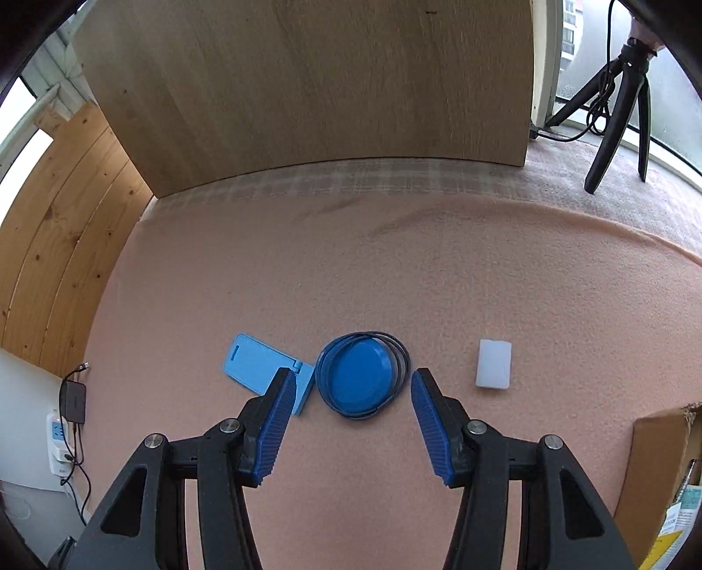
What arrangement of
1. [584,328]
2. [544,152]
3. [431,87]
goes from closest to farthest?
[584,328] < [431,87] < [544,152]

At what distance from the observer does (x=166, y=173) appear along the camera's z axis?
312 mm

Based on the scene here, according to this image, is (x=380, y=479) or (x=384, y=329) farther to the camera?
(x=384, y=329)

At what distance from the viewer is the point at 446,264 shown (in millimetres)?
186

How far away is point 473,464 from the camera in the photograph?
6.1 cm

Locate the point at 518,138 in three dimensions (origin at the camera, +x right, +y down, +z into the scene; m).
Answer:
(0.154, -0.154, 0.181)

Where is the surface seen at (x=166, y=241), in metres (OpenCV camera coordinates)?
(-0.254, -0.085, 0.298)

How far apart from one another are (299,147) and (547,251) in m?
0.261

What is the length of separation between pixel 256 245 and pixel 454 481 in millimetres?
241

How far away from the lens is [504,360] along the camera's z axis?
5.63 inches

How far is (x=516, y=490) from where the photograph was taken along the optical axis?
11.7 centimetres

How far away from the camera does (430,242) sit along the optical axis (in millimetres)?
196

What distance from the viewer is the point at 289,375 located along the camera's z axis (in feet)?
0.363

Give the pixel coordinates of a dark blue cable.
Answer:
(406, 358)

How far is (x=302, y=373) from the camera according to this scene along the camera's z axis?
0.180 m

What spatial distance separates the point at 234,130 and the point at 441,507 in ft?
1.300

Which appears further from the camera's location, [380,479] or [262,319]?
[262,319]

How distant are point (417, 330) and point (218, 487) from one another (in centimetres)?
14.9
